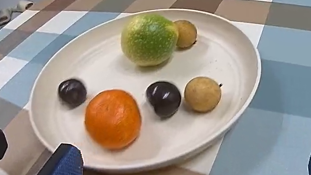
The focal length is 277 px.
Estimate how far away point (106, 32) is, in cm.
29.0
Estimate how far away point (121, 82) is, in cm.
24.7
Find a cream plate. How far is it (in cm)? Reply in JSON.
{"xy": [240, 49], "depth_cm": 24.3}
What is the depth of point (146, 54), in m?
0.234
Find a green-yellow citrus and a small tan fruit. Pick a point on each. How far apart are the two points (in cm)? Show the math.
Green-yellow citrus: at (147, 39), depth ≈ 22.8 cm
Small tan fruit: at (204, 94), depth ≈ 19.6 cm
Difference across the image ≈ 6.3 cm
Depth difference = 22.8 − 19.6 = 3.2 cm
Straight-line distance = √(difference across the image² + depth difference²) = √(6.3² + 3.2²) = 7.1 cm
